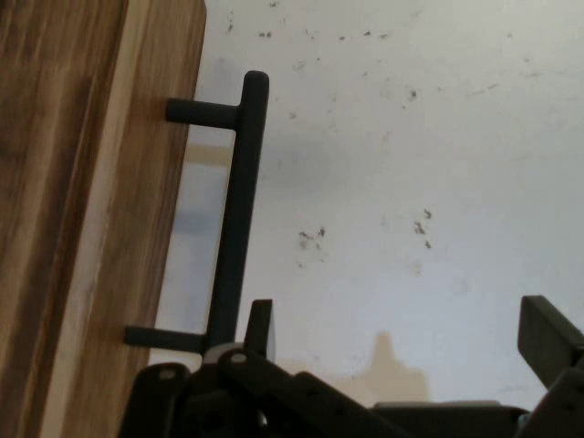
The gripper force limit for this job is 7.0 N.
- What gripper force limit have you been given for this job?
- 7.0 N
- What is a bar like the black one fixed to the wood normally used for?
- It is normally gripped by hand to pull or move the thing it is attached to.
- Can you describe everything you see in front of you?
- I see a brown wooden object with visible grain along the left side, with a black bar handle attached to its edge. Beside it is a pale, whitish surface marked with small dark specks and scuffs. Parts of my black gripper show along the bottom of the view.
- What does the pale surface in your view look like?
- It is a whitish surface with scattered dark specks and scuff marks.
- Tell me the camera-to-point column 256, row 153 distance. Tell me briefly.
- It's about 12.0 in away.
